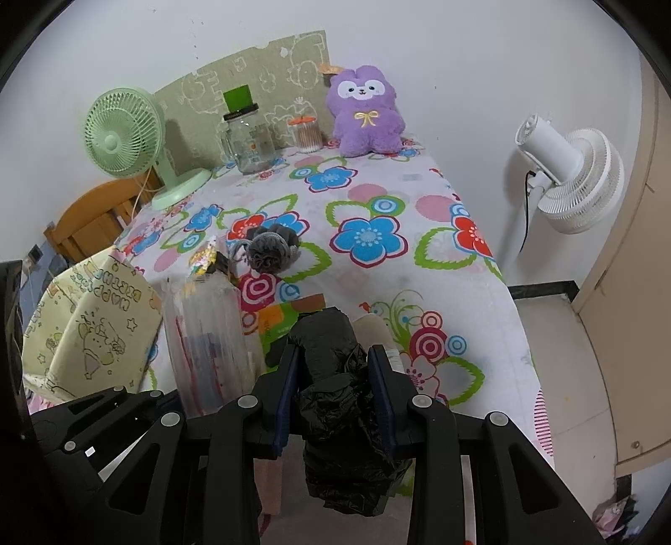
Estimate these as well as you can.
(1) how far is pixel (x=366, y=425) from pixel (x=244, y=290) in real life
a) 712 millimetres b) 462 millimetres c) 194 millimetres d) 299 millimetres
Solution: c
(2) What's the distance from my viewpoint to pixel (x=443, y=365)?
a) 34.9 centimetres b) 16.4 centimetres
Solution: b
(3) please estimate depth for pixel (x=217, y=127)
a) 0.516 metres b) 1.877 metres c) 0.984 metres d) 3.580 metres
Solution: a
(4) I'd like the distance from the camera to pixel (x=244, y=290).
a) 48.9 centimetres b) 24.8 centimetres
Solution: b
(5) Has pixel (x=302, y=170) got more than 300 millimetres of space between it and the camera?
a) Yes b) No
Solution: a
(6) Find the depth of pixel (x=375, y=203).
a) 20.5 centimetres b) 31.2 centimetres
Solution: b
